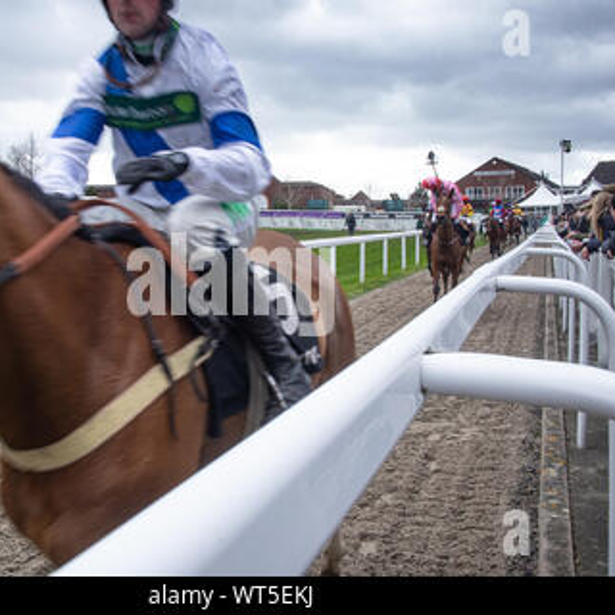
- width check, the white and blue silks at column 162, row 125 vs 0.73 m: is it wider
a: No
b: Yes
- a
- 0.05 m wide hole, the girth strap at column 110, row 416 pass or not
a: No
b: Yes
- a
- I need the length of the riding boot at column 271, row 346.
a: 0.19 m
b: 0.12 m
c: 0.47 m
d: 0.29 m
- c
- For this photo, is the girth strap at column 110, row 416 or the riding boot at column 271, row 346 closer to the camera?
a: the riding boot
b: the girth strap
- b
